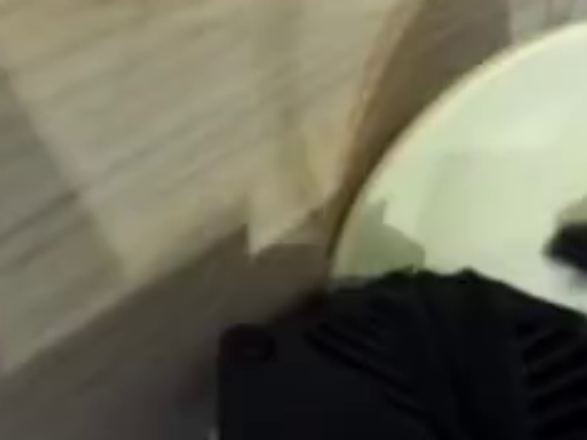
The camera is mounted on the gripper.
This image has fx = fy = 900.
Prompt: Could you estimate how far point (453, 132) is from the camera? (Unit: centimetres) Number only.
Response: 19.3

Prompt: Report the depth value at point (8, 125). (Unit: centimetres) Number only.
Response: 10.4

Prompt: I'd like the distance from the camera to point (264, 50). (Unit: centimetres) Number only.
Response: 14.7

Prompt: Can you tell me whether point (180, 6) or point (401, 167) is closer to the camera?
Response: point (180, 6)

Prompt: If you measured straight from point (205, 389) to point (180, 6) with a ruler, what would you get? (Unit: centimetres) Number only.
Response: 7.3

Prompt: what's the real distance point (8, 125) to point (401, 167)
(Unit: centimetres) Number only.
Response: 10.3

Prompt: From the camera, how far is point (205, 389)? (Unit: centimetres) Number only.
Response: 16.5

